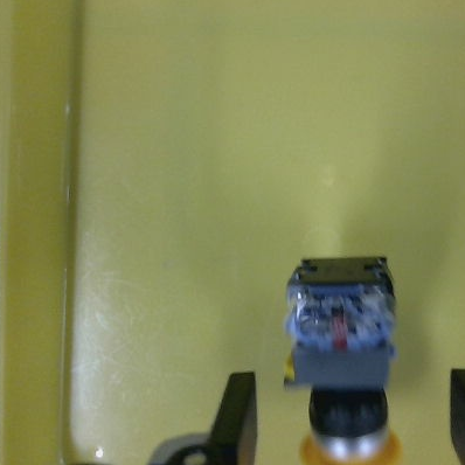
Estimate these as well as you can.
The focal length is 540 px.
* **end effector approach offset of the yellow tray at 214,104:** 7.6cm
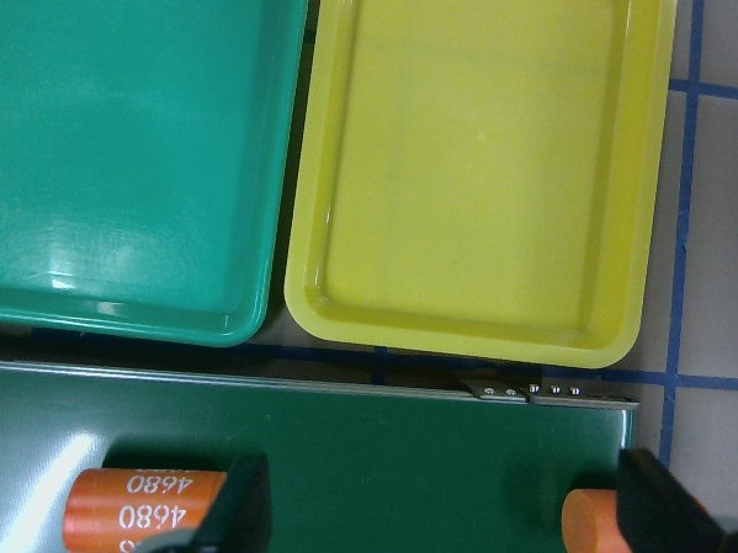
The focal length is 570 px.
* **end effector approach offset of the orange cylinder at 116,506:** 15.9cm
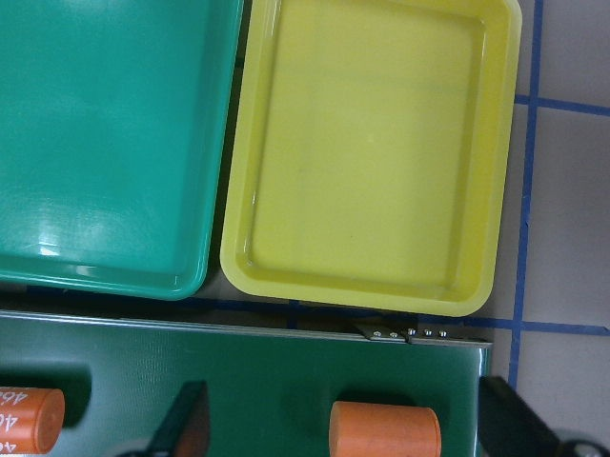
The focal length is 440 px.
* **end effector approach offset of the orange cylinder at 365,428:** 18.2cm
